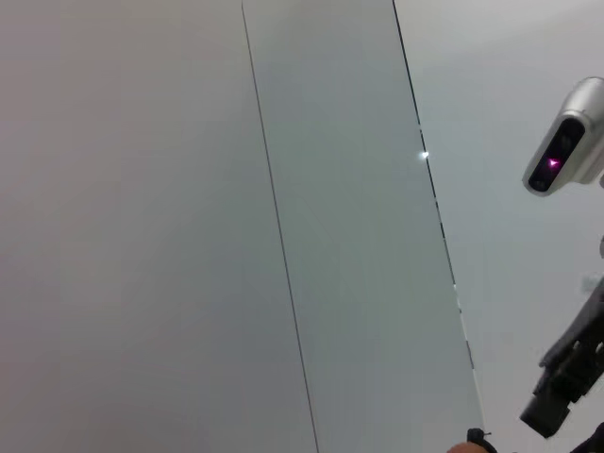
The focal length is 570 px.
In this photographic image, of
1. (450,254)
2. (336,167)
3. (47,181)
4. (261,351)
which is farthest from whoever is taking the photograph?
(450,254)

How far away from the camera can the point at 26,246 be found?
423 mm

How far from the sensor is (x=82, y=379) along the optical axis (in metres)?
0.432

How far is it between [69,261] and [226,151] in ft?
0.692

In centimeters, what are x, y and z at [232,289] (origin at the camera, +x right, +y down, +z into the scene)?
(-6.1, 5.9, 56.0)

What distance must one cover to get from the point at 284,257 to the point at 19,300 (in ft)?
0.934

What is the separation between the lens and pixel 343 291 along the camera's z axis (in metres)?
0.692

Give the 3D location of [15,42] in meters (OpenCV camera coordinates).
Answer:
(-0.218, -0.145, 0.451)

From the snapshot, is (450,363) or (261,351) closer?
(261,351)

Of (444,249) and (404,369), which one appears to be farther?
(444,249)

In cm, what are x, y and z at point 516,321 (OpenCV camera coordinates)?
(32.3, 13.5, 84.8)

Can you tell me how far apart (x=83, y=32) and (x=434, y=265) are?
578 millimetres

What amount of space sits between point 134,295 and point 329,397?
10.45 inches

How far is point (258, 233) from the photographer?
1.982ft

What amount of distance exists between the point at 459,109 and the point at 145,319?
609mm

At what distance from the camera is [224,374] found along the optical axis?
53.0cm

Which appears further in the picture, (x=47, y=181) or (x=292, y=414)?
(x=292, y=414)

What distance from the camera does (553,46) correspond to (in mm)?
824

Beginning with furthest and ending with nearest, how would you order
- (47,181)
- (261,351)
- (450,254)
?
(450,254), (261,351), (47,181)

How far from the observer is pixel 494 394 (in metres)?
0.861

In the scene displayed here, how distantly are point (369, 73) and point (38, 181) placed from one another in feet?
1.770

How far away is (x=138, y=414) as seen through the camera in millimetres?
459

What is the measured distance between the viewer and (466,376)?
858mm
